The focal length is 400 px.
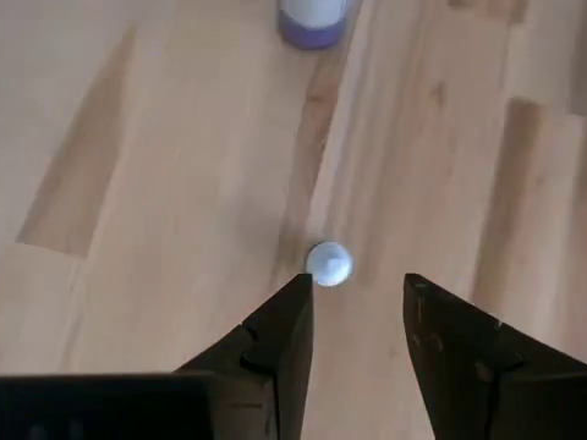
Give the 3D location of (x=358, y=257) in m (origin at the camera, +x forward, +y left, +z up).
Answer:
(0.191, -0.032, -0.018)

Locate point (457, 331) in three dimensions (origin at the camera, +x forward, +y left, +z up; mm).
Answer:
(69, -30, -20)

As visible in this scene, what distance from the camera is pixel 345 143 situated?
7.73 inches

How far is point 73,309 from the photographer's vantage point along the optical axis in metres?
0.19

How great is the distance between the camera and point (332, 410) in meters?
0.18

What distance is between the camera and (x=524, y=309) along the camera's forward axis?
0.19 metres

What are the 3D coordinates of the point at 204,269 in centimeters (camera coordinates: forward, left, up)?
(19.0, 4.1, -2.3)

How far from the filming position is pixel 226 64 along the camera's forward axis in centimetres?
19.9

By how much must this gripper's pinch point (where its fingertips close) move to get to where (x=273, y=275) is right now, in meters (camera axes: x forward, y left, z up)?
(0.082, 0.029, -0.008)

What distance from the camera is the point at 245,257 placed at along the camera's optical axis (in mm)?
190

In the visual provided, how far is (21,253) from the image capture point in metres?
0.19

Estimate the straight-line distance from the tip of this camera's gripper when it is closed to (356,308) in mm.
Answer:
85

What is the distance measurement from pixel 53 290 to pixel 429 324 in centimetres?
17.4

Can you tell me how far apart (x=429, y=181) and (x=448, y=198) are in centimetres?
1.3

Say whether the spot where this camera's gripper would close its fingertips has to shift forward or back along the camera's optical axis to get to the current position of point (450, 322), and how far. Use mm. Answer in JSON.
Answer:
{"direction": "back", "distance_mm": 35}

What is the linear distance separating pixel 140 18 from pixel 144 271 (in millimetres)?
123

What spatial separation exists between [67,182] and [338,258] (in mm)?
132

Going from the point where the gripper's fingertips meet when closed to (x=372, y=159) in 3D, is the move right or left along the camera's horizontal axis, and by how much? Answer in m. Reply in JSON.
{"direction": "right", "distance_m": 0.020}

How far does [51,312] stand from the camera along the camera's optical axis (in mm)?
187

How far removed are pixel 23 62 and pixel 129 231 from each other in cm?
9.5

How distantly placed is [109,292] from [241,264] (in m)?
0.06

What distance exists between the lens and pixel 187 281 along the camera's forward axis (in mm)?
189
